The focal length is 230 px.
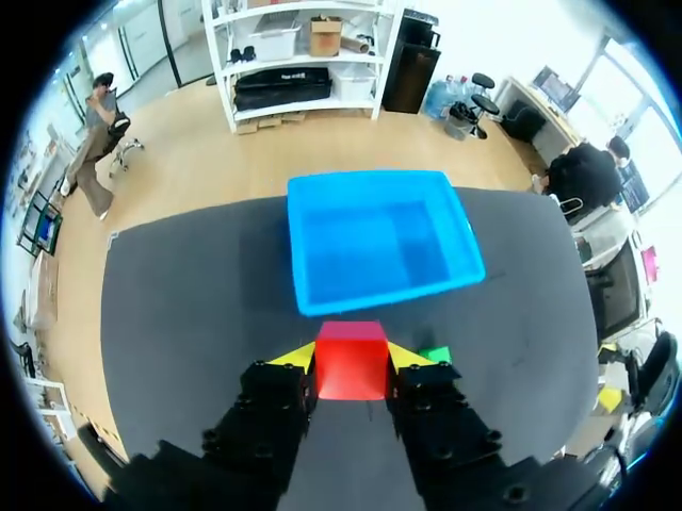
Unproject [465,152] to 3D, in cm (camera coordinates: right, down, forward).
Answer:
(93.1, -88.3, 151.2)

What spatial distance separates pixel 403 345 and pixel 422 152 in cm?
151.8

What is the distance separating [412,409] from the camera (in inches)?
2.54

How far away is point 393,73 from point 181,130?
185.4cm

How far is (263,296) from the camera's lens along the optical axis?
0.28 m

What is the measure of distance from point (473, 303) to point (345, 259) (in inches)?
8.19

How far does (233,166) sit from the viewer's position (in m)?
1.21

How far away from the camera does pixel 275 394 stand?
7.0cm

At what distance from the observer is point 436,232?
0.34 metres

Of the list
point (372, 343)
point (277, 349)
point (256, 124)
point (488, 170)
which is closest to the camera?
point (372, 343)

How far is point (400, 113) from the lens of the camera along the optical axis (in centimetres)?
158.9

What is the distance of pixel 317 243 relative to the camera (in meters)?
0.30

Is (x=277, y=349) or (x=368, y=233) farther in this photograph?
(x=368, y=233)

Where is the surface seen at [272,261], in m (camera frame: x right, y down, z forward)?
(-0.109, 0.001, 0.297)

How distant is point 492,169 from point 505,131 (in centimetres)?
103.0

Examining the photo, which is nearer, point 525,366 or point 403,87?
point 525,366

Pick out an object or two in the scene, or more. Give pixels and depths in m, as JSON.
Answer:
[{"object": "blue box", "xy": [389, 295], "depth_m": 0.221}, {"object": "red cube", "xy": [351, 365], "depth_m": 0.096}]

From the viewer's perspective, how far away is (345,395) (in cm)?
9.4
